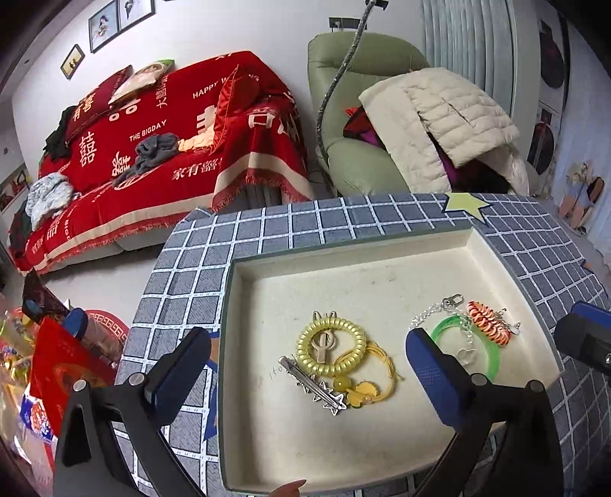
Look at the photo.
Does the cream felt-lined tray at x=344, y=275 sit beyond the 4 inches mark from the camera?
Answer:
Yep.
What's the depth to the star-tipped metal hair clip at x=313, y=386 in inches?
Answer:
Roughly 6.3 inches.
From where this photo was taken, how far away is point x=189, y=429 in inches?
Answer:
I'd say 5.6 inches.
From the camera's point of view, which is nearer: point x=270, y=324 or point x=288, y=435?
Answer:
Point x=288, y=435, I think.
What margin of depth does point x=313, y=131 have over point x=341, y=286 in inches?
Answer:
Point x=313, y=131 is 43.9 inches farther back.
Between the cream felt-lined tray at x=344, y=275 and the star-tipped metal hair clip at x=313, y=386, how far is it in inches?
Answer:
Best guess: 4.8 inches.
